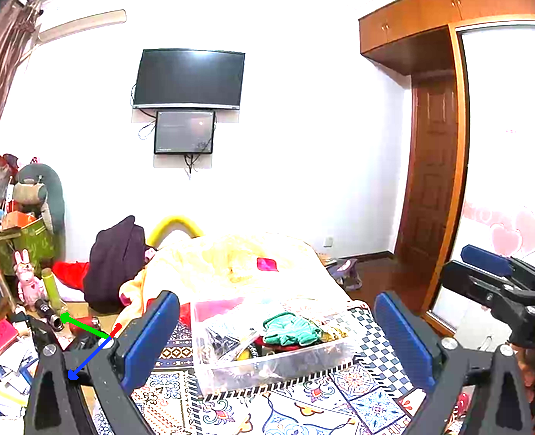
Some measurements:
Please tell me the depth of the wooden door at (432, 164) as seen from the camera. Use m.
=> 1.81 m
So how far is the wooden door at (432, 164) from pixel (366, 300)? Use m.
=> 1.41 m
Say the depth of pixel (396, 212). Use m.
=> 2.30 m
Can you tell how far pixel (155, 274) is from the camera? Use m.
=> 0.78 m
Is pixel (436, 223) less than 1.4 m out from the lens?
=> nope
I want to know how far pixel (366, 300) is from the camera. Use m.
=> 1.61 m
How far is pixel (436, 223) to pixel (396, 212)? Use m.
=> 0.55 m
